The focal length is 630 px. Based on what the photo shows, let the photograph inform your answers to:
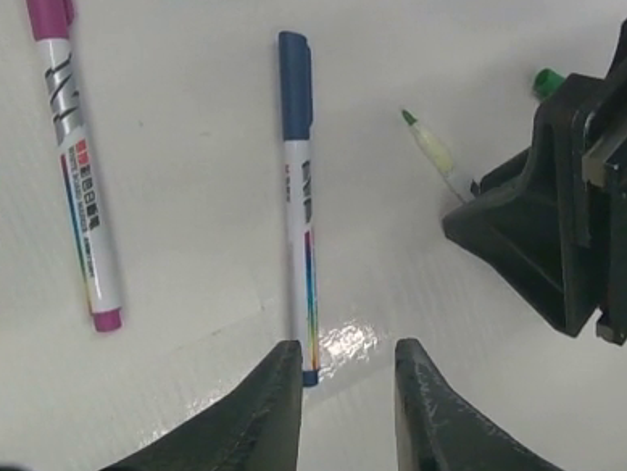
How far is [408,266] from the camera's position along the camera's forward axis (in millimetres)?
281

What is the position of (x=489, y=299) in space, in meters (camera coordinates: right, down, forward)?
(0.086, 0.031, 0.299)

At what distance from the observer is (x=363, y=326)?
0.898 feet

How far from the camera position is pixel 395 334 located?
0.28m

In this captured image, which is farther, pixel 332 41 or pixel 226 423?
pixel 332 41

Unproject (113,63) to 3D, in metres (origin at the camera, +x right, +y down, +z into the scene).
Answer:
(-0.070, -0.060, 0.230)

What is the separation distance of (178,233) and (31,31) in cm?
8.3

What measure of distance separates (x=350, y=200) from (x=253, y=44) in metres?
0.07

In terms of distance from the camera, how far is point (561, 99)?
172mm

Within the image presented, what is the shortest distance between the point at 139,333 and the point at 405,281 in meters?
0.11

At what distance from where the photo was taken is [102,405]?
0.771ft

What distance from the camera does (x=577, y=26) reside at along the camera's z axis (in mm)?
312

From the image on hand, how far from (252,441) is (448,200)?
0.712 feet

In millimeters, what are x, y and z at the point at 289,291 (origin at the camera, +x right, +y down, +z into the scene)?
(-9, 23, 260)

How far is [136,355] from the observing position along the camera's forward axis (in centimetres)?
23.9

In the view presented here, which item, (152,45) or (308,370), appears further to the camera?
(308,370)

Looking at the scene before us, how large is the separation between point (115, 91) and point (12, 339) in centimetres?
9.2

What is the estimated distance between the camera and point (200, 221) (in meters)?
0.24

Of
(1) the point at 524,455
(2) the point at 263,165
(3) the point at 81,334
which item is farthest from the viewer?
(2) the point at 263,165

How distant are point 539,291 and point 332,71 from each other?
0.12 meters

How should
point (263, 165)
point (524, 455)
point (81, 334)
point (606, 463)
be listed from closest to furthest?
point (524, 455) → point (81, 334) → point (263, 165) → point (606, 463)

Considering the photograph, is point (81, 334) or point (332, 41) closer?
point (81, 334)

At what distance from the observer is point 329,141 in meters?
0.26
